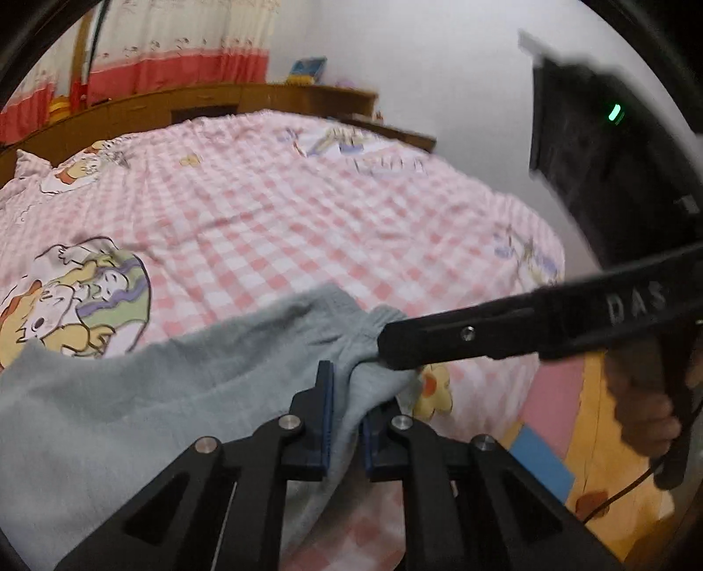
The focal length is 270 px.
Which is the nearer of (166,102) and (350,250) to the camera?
(350,250)

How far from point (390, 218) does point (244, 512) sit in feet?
1.298

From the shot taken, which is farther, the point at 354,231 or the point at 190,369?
the point at 354,231

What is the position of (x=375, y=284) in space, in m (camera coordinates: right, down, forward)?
(0.033, -0.015, 0.257)

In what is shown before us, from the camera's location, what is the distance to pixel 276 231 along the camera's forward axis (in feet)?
1.026

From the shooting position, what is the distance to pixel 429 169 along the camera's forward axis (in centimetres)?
46.3

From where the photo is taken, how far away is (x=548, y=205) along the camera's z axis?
1.158 m

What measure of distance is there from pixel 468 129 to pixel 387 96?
27.99 inches

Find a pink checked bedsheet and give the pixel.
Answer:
[307,211]

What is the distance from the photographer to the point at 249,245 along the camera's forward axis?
288 millimetres

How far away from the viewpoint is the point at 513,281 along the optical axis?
30.6 centimetres

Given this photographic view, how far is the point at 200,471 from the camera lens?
5.4 cm

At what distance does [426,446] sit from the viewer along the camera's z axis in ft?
0.217

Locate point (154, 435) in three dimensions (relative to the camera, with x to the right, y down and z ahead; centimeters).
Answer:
(-11.3, 8.3, 11.9)

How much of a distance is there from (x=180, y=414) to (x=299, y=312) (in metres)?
0.111

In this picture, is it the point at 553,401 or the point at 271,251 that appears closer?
the point at 271,251

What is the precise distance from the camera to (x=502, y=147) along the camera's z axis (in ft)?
4.004

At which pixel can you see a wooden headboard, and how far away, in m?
(197, 99), 1.449 m

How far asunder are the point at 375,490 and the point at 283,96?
248.3cm
